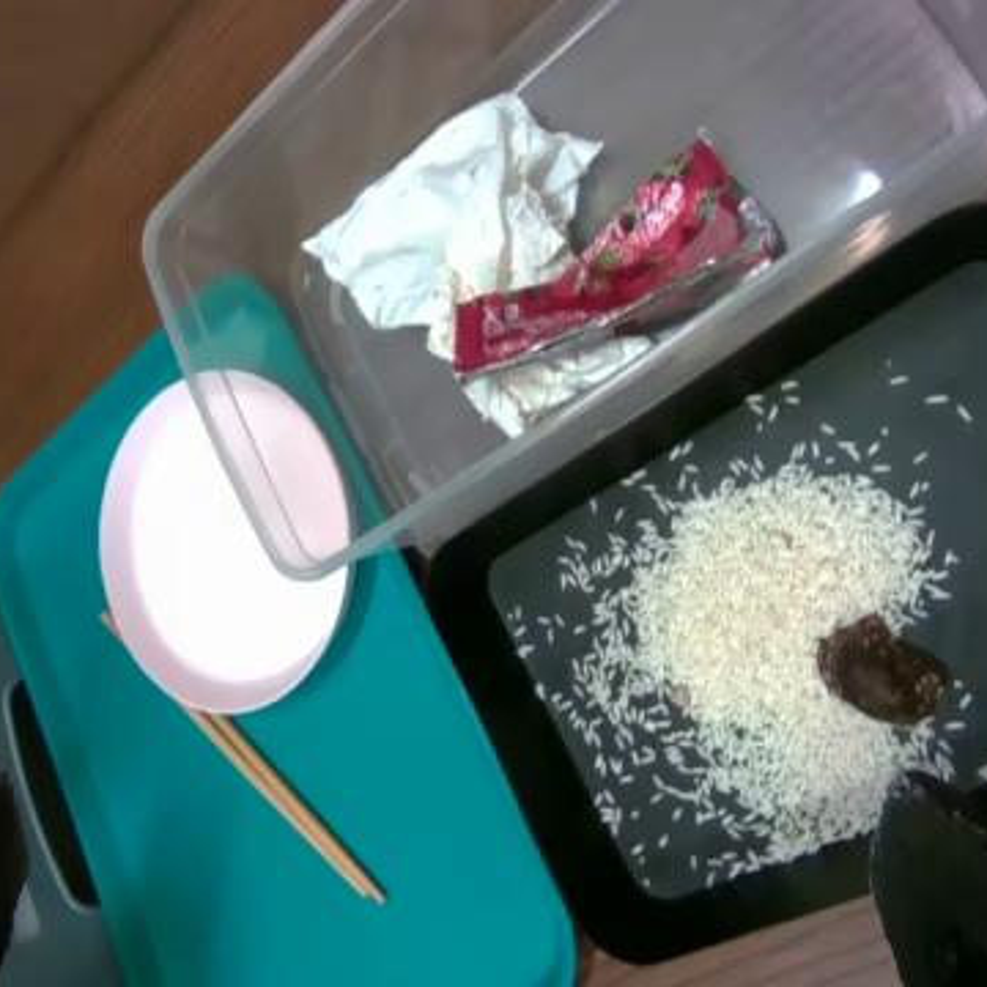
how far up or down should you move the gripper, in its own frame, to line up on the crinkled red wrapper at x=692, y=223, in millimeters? 21 millimeters up.
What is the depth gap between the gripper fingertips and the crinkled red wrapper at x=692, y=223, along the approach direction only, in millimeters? 292 millimeters.
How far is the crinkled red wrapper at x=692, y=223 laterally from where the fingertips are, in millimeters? 96 millimeters right.
